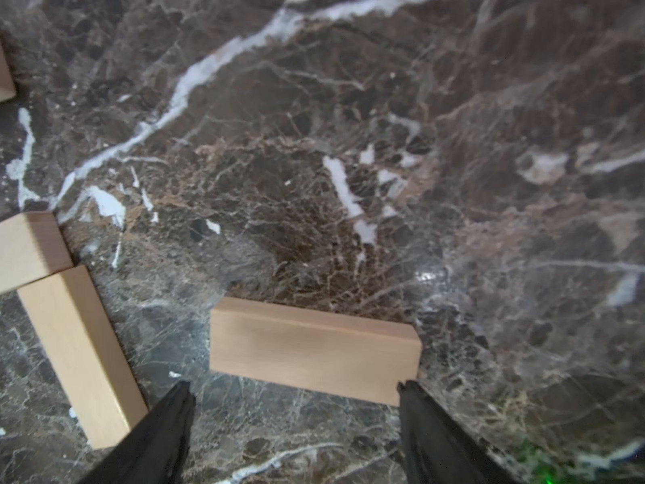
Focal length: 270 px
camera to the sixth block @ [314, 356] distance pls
11.5 centimetres
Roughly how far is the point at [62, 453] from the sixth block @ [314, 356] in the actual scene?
18.5 centimetres
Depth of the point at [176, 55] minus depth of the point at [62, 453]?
-4.6 centimetres
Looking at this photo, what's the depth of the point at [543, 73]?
10.6 centimetres
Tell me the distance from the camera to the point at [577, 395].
12.8 centimetres
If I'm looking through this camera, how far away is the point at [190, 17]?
10.6 centimetres
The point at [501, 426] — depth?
13.3 centimetres
